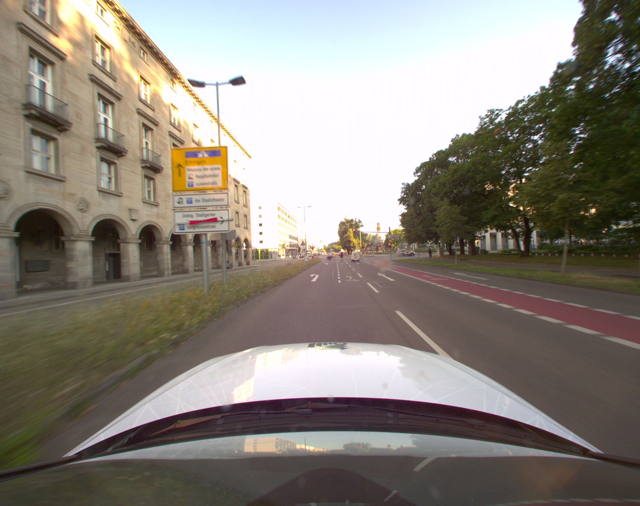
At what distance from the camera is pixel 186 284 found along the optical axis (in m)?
15.4

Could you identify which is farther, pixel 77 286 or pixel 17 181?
pixel 77 286

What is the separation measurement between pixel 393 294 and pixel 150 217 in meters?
21.4

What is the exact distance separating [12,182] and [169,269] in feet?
38.9

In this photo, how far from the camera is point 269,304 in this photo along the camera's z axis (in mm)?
7331

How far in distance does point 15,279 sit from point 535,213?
26.8m

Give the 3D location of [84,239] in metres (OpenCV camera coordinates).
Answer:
(-14.98, -0.74, 14.93)

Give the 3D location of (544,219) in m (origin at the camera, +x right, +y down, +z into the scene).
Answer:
(11.68, -1.69, 12.74)

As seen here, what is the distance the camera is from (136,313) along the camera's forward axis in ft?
15.7

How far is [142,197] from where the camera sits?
1963 cm

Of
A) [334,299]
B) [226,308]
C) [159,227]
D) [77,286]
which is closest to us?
[226,308]

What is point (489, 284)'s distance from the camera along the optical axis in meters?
10.8

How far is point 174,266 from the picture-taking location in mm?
28194

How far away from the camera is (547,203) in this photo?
12.1 m

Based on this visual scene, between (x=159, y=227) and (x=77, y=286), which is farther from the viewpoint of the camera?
(x=159, y=227)

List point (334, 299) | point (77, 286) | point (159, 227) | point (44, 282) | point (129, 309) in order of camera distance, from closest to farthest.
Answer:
point (129, 309) → point (334, 299) → point (77, 286) → point (44, 282) → point (159, 227)

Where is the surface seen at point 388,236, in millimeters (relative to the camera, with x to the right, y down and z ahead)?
(12379, -2934, 46536)

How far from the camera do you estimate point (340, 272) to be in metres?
19.1

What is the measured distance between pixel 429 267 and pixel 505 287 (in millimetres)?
12050

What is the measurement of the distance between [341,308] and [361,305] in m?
0.66

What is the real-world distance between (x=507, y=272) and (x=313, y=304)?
45.2 ft

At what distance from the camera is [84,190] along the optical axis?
15113 mm

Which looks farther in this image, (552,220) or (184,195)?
(552,220)
